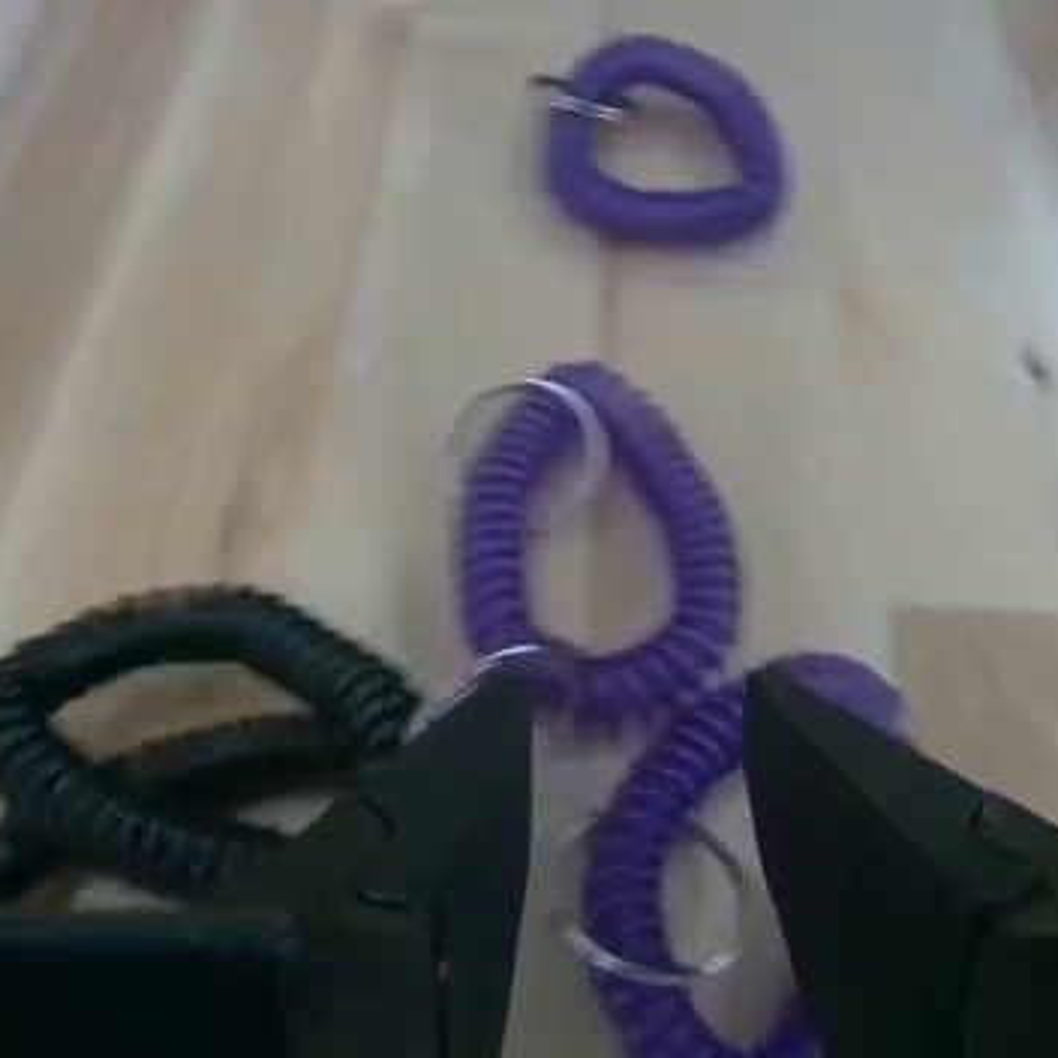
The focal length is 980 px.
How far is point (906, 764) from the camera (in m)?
0.081
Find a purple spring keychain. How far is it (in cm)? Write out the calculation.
Location: (692, 220)
Endpoints: (548, 141), (779, 141)
Size in pixels = 779 - 548 = 231 px
Real size ≈ 4.5 cm
Depth = focal length * real size / size in pixels = 980 * 4.5 / 231 = 19.1 cm
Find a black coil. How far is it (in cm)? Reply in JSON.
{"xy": [118, 816], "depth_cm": 10.9}
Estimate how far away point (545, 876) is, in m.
0.119
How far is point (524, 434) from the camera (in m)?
0.147
